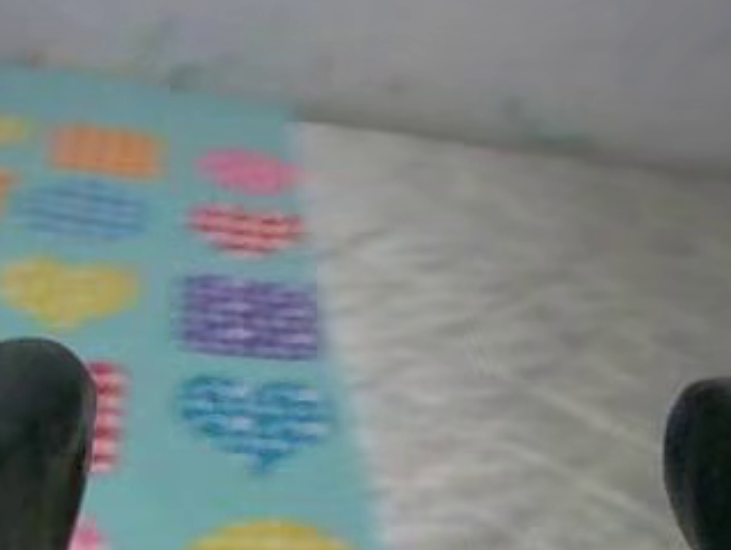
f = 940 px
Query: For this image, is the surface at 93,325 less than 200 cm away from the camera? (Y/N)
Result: Y
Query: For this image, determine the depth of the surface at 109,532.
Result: around 61.3 cm
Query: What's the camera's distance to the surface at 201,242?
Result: around 98.4 cm
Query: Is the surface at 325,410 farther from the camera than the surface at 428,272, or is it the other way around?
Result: the surface at 428,272
